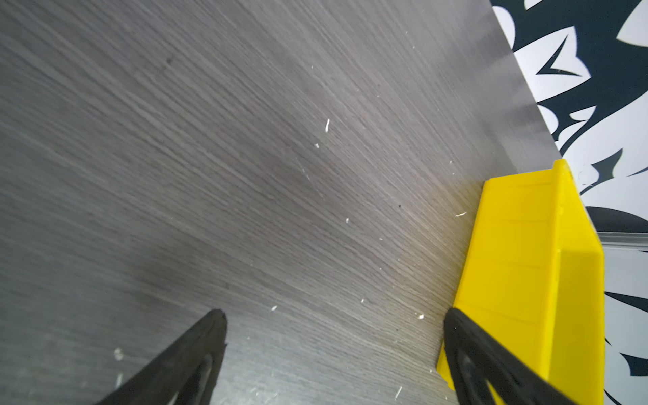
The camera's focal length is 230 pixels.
Could you estimate how far point (70,145) is from the camera?
~3.7 in.
Can you tell me whether point (490,372) or point (390,129) is closer to the camera?
Point (490,372).
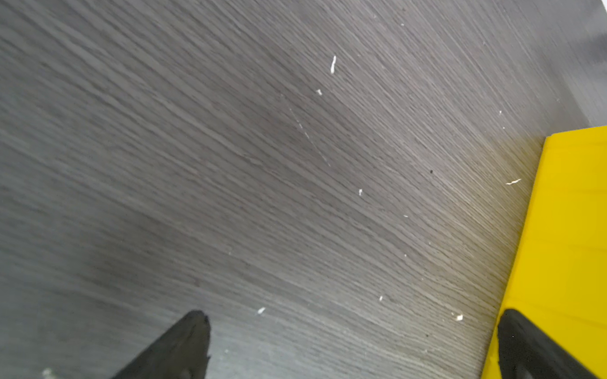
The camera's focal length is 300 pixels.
Could you estimate how far point (44,376) is from the camera?
~4.3 in.
Can you tell me whether point (275,240) or point (406,19) is closer to the camera?
Point (275,240).
